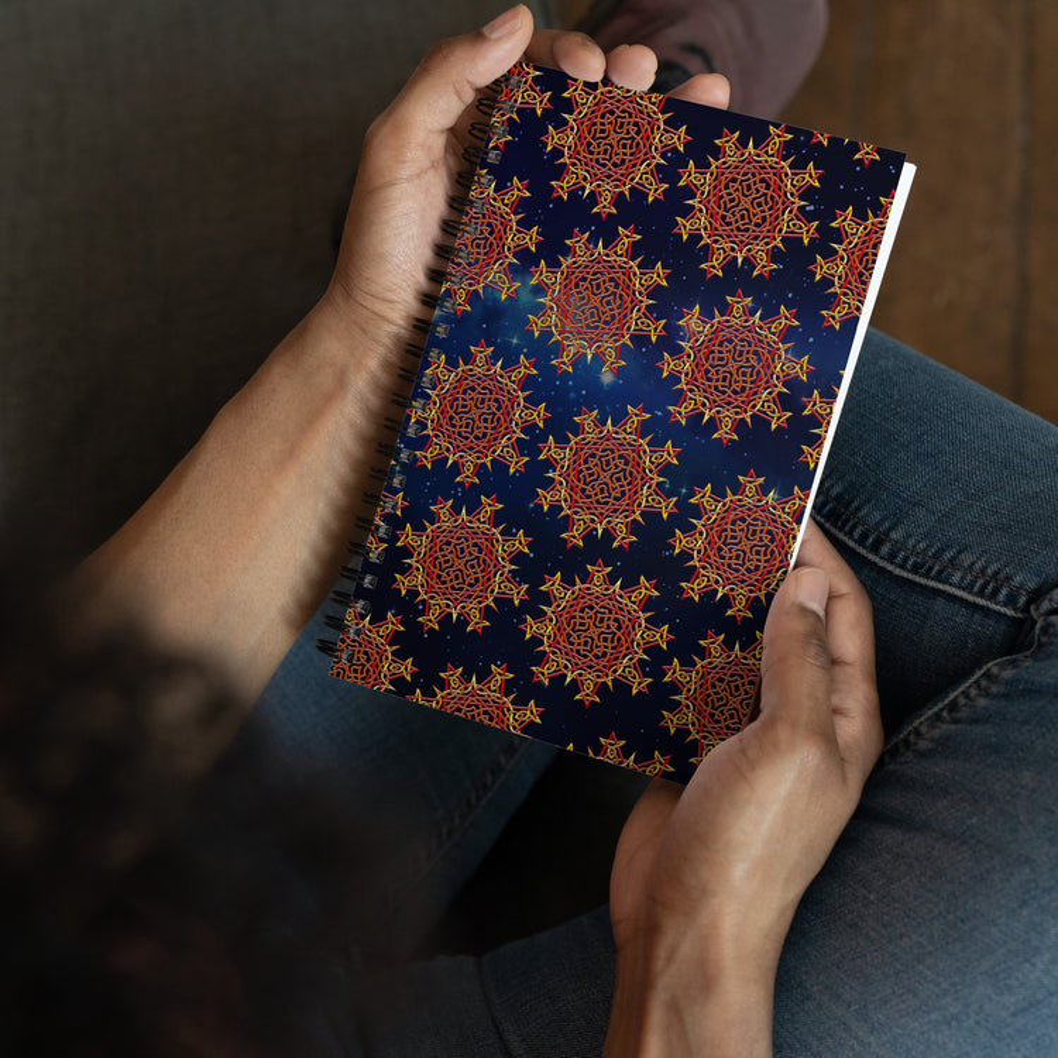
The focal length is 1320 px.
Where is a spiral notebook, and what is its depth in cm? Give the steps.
Position in the image: (615, 419)
Edges: (514, 730), (722, 114)
Apparent size = √((722 - 514)² + (730 - 114)²) = 650 px
Physical size ≈ 20.5 cm
Depth = focal length · physical size / apparent size = 1320 · 20.5 / 650 = 41.6 cm
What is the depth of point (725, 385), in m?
0.410
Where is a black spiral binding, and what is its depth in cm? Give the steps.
Position in the image: (414, 375)
Edges: (337, 659), (502, 79)
Apparent size = √((502 - 337)² + (659 - 79)²) = 603 px
Physical size ≈ 20.4 cm
Depth = focal length · physical size / apparent size = 1320 · 20.4 / 603 = 44.7 cm
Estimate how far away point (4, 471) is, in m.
0.513
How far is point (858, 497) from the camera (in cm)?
43.9
